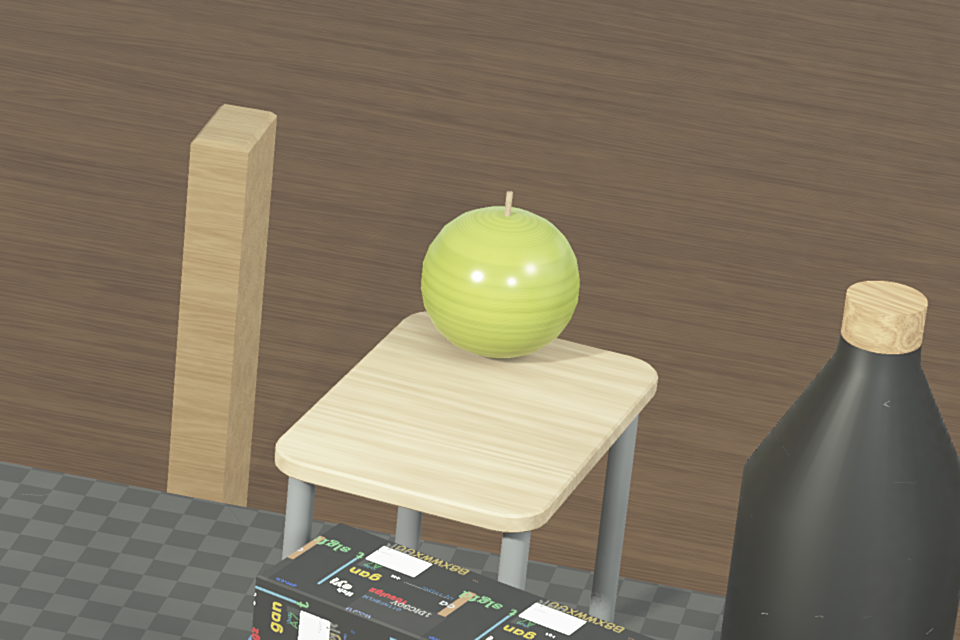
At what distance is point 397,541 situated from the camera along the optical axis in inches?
66.20

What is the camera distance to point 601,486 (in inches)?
137.36

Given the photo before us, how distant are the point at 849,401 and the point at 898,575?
6.7 cm

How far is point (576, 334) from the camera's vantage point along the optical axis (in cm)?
378.0

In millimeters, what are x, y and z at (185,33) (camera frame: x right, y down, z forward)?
(-332, -323, 4425)

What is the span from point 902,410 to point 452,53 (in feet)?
9.936

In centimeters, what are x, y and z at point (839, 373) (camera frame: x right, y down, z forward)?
(13.3, 2.0, 144.9)

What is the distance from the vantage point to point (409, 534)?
167.8 cm

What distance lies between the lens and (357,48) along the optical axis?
14.544 feet

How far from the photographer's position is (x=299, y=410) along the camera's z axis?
3.571 m

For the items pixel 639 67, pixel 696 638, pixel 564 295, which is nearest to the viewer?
pixel 564 295

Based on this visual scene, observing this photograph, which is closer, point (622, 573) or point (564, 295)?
point (564, 295)

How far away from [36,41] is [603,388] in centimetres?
283.1

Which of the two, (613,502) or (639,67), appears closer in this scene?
(613,502)

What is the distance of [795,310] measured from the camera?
3.882 meters

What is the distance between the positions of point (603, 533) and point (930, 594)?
0.219 metres

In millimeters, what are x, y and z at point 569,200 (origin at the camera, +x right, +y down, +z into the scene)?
(93, -124, 4085)

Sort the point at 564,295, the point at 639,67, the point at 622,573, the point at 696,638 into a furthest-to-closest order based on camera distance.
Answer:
the point at 639,67 > the point at 622,573 > the point at 696,638 > the point at 564,295

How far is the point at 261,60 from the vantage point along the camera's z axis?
14.338 ft

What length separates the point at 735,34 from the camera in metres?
4.593

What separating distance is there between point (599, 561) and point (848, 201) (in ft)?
8.330

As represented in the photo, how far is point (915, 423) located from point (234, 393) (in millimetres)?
1672

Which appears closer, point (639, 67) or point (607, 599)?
point (607, 599)
